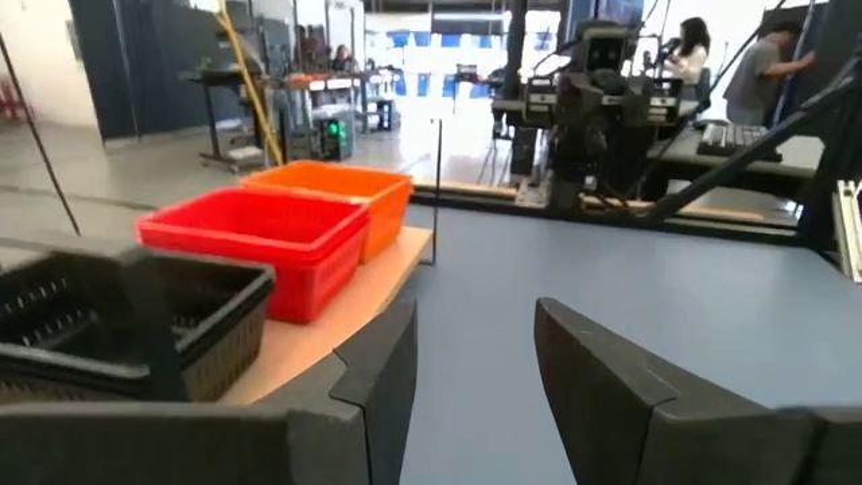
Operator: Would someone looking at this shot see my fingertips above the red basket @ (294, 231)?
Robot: no
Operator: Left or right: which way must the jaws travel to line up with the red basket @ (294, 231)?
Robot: left
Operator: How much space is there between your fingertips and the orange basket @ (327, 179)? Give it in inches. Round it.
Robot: 17 inches
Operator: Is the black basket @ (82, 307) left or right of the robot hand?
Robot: left
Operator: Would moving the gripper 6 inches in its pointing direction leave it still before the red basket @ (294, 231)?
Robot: yes
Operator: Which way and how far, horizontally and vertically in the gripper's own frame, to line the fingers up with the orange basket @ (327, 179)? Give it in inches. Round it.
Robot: 5 inches to the left, then 2 inches down
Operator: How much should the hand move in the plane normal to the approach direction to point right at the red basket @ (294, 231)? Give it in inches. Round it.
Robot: 6 inches to the left, then 3 inches down
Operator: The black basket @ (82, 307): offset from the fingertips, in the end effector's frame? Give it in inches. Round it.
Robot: 10 inches to the left, then 3 inches down, then 7 inches forward
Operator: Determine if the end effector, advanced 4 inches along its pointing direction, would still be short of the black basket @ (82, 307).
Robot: yes
